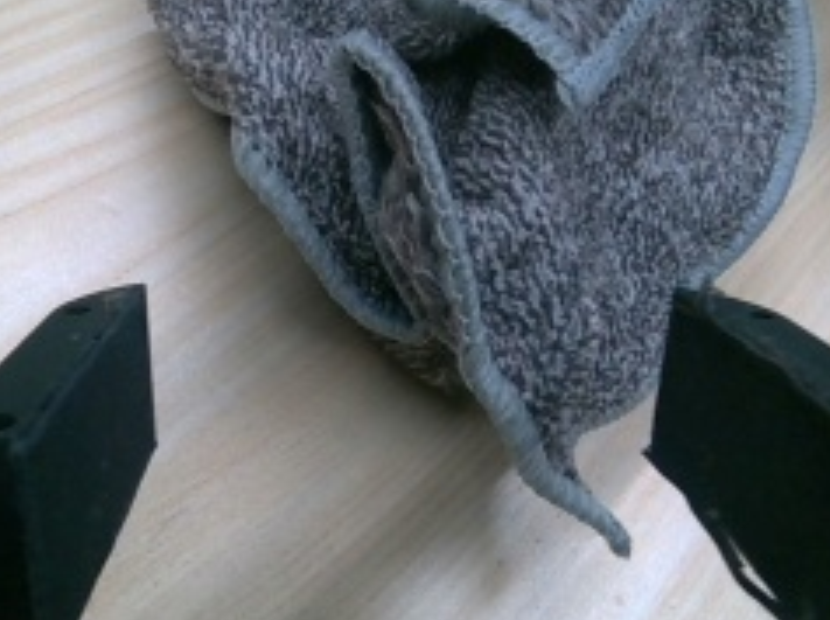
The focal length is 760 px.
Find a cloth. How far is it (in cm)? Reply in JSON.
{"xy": [509, 124], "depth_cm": 13.3}
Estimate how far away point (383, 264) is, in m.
0.14
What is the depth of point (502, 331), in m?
0.13
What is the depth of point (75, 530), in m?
0.08
